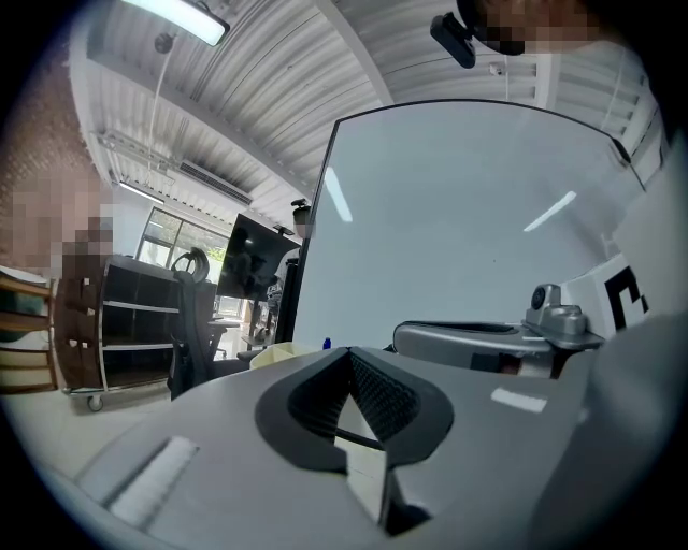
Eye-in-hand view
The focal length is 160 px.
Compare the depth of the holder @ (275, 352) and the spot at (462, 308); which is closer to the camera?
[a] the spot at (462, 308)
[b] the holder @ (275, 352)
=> [a] the spot at (462, 308)
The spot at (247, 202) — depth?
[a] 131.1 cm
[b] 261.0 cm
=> [b] 261.0 cm
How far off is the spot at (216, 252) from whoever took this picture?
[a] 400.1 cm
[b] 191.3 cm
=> [a] 400.1 cm
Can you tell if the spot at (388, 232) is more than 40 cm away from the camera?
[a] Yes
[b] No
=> [b] No
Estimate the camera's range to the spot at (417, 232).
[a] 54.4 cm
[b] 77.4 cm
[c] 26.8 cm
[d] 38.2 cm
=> [c] 26.8 cm
